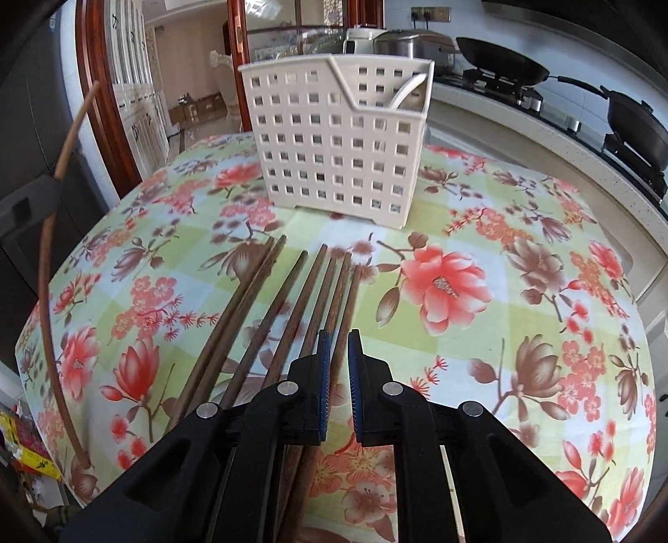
Between point 441,381 and point 471,326, the object deeper in the scene is point 471,326.
Between point 441,381 and point 380,121, the distance is 178 mm.
Between point 471,326 and point 302,209, the distance is 189 mm.
Point 429,355 sits 150 mm from the camera.
The distance between the lens and point 380,121 is 158 mm.
Point 534,395 sits 121 mm from the camera.
